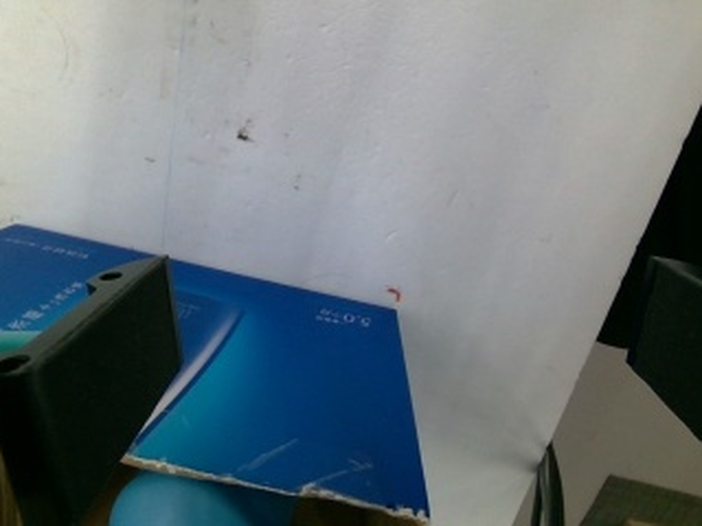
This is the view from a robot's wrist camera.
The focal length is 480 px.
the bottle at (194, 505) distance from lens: 0.166 meters
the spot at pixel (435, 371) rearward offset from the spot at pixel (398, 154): 0.051 meters
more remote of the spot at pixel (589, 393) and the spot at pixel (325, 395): The spot at pixel (589, 393)
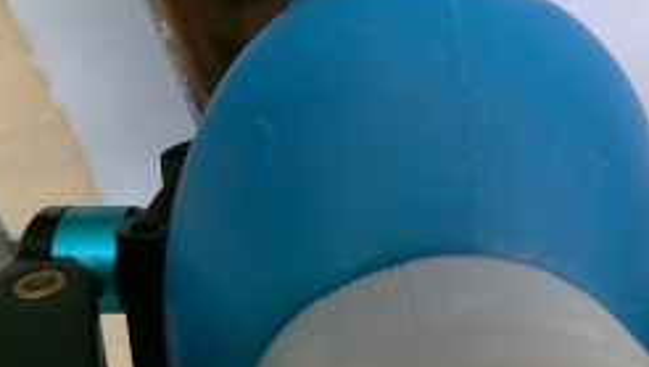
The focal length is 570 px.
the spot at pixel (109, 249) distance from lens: 0.101 meters
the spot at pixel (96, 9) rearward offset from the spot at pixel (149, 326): 0.229 meters
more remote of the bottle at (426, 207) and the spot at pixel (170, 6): The spot at pixel (170, 6)
